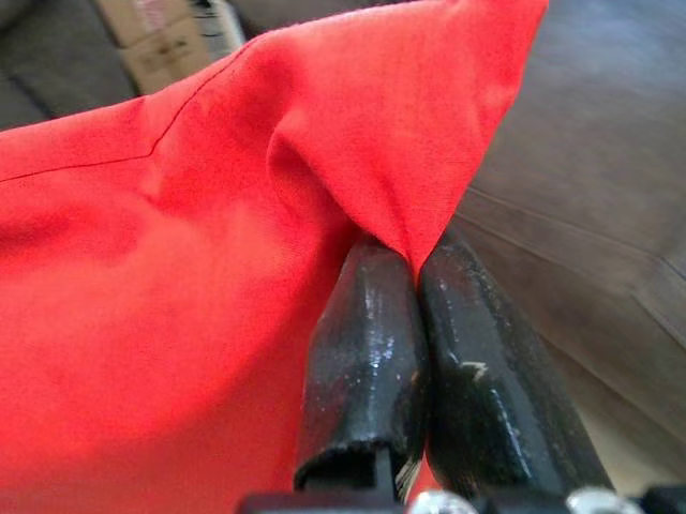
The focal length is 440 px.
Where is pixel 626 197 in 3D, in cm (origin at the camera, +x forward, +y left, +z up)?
(39.8, -26.1, 5.0)

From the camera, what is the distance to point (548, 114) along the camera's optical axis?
45.1 centimetres

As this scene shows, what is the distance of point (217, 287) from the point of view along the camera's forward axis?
10.1 centimetres

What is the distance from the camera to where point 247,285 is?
98mm

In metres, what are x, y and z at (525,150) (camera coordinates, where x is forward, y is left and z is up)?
(0.443, -0.187, 0.104)

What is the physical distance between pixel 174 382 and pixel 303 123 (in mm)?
65

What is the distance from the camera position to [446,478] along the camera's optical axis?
0.198ft

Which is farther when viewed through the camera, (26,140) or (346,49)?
(26,140)

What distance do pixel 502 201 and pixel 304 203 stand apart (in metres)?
0.398

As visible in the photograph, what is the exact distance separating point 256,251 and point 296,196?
0.017m

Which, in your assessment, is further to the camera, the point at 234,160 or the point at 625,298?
the point at 625,298

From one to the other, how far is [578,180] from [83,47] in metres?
1.048

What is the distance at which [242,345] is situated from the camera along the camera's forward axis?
9.6 centimetres

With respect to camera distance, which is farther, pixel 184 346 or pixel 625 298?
pixel 625 298

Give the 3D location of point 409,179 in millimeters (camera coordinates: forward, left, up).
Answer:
(71, -11, 12)

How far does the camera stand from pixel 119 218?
0.114m

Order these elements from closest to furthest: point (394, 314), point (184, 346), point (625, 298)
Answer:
point (394, 314), point (184, 346), point (625, 298)

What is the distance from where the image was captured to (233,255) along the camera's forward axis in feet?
0.332

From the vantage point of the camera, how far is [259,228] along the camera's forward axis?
3.90 inches

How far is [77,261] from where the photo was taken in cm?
11.6

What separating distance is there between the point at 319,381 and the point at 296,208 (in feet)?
0.142

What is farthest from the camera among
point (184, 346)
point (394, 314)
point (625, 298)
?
point (625, 298)

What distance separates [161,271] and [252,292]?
27mm
